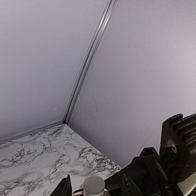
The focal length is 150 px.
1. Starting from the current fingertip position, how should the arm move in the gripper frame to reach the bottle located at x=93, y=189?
2 mm to the left / 5 mm down / 1 mm back
